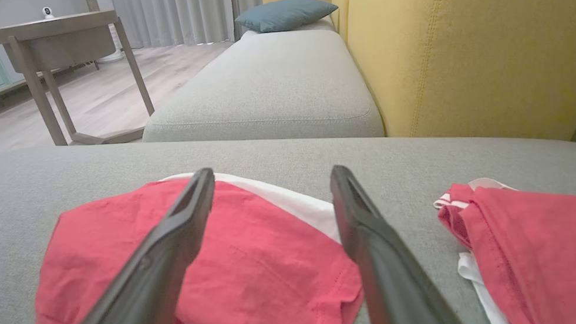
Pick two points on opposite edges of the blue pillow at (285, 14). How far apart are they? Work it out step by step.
Actual size ≈ 53.4 cm
Opposite edges: (242, 25), (330, 3)
Size in the image = √((330 - 242)² + (25 - 3)²) = 91 px
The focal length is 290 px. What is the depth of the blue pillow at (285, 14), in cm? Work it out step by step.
Distance = focal length × actual size / size in the image = 290 × 53.4 / 91 = 170.2 cm
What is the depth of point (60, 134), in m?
1.046
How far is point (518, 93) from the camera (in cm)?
46.1
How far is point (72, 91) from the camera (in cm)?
232.5
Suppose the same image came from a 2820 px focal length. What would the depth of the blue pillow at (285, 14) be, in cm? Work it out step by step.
Distance = focal length × actual size / size in the image = 2820 × 53.4 / 91 = 1654.8 cm
